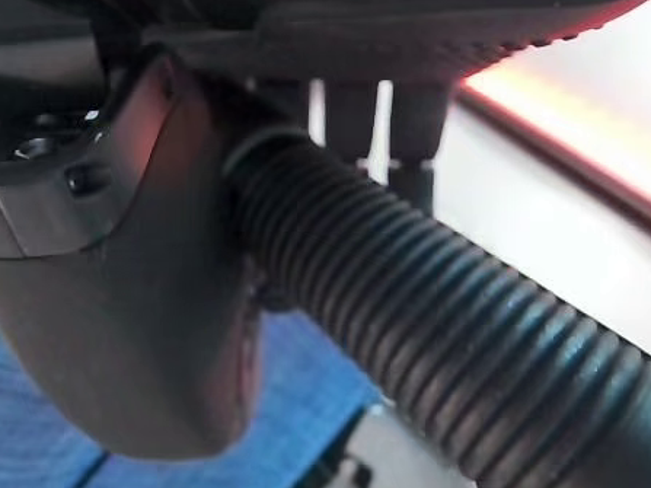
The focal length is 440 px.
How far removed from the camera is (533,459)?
5.6 centimetres

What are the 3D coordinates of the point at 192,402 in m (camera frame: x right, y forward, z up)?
(-0.024, 0.078, -0.028)

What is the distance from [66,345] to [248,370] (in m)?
0.037

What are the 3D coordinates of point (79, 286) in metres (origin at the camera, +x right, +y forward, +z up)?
(-0.034, 0.059, -0.006)

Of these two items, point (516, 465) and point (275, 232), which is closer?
point (516, 465)

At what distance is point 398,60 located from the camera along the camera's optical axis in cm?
7.1

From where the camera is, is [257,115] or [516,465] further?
[257,115]

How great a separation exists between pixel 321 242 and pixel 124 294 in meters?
0.031

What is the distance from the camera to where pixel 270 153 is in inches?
3.23

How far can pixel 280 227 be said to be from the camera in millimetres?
77

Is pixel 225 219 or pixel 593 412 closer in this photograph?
pixel 593 412

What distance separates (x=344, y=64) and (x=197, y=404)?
64 mm

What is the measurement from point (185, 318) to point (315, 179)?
32 millimetres

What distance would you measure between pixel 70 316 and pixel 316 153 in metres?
0.050

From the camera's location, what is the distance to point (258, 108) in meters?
0.085

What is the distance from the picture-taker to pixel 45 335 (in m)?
0.063

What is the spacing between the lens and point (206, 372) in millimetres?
78

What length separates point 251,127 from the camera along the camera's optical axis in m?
0.084

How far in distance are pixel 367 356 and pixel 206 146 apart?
0.143 feet

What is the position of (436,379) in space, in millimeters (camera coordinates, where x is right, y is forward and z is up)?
(15, 62, -18)

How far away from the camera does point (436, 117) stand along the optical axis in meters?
0.109
